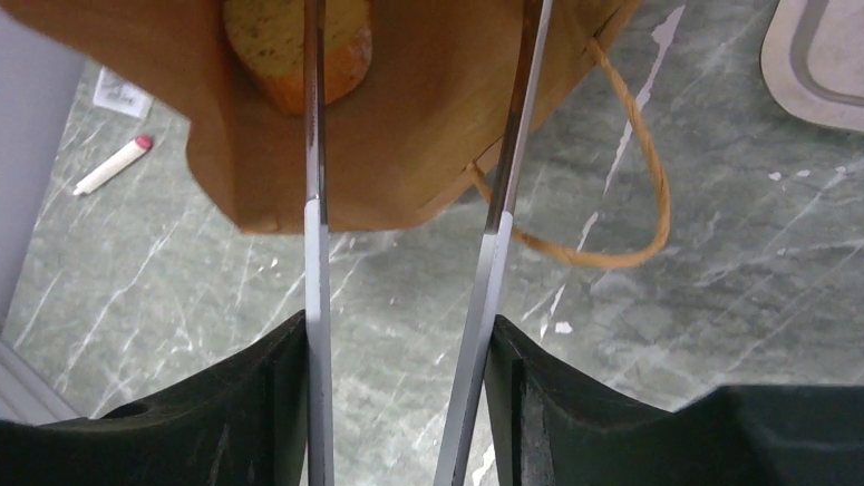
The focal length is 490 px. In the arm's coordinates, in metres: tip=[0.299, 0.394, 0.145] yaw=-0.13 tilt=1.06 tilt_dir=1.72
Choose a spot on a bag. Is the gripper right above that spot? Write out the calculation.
Bag: at (418, 123)
Going straight down, the gripper lands at: (518, 325)
Error right in the picture ≈ -0.046 m
Error up in the picture ≈ 0.112 m
Picture right, in the arm's axes = (cos(yaw), sin(yaw)) = (cos(-0.13), sin(-0.13)) = (0.992, -0.130)
Picture up, in the arm's axes = (-sin(yaw), cos(yaw)) = (0.130, 0.992)
Move = error right · picture right + error up · picture up = -0.046 · (0.992, -0.130) + 0.112 · (0.130, 0.992) = (-0.031, 0.117) m
Target = tip + move = (0.299, 0.394) + (-0.031, 0.117) = (0.268, 0.511) m
Distance to move = √((-0.031)² + 0.117²) = 0.121 m
Lined up (within 0.02 m)? 0.121 ≥ 0.02, so no
